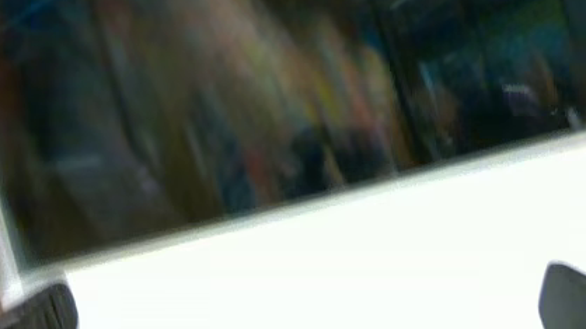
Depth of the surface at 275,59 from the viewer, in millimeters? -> about 832 millimeters
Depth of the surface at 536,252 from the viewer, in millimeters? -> about 553 millimeters
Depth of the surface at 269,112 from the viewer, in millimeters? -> about 839 millimeters
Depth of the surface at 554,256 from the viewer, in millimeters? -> about 541 millimeters
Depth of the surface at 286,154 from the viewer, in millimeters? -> about 828 millimeters
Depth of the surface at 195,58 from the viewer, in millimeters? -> about 894 millimeters
